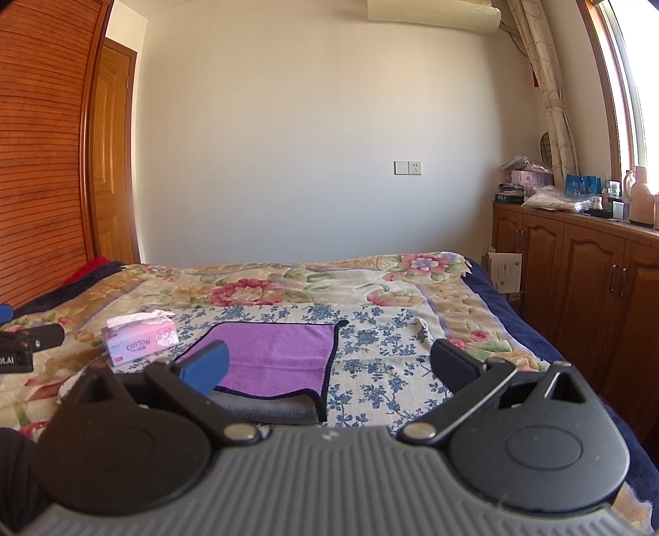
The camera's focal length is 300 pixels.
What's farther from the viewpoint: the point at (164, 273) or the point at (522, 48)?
the point at (522, 48)
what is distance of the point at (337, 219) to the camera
186 cm
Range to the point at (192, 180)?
184 cm
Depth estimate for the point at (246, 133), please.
175 cm
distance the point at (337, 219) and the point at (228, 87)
116 cm
